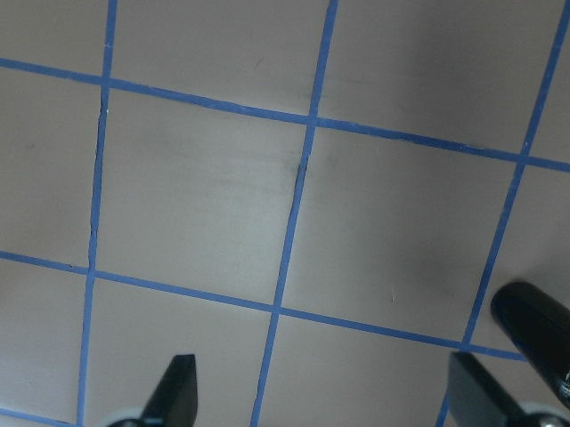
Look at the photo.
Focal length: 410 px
The distance from the camera to point x=273, y=332 is 0.528 metres.
From where the picture was taken, point x=496, y=86 is about 0.447 metres away.
In camera coordinates, point x=443, y=302 has a depth of 0.505 metres.
